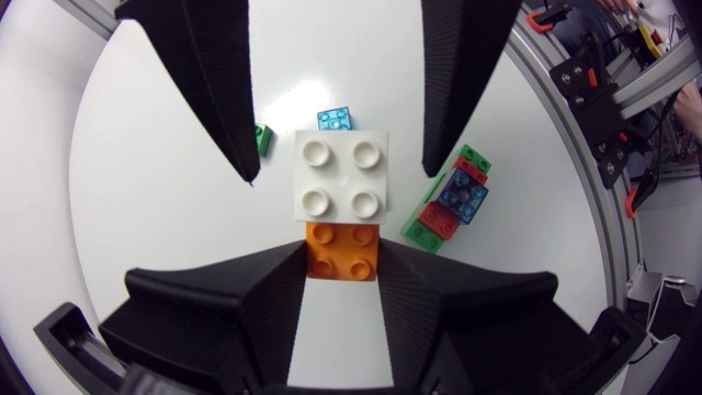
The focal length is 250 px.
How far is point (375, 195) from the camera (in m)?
0.078
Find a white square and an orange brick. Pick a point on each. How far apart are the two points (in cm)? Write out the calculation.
White square: at (340, 195), depth ≈ 8.2 cm
Orange brick: at (342, 243), depth ≈ 10.0 cm
Offset in the image plane ≈ 2.1 cm
Depth offset = 10.0 − 8.2 = 1.8 cm
Total distance = √(offset in the image plane² + depth offset²) = √(2.1² + 1.8²) = 2.8 cm
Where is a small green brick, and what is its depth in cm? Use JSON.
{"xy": [264, 132], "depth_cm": 24.5}
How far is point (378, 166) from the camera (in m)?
0.080
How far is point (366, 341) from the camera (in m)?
0.215
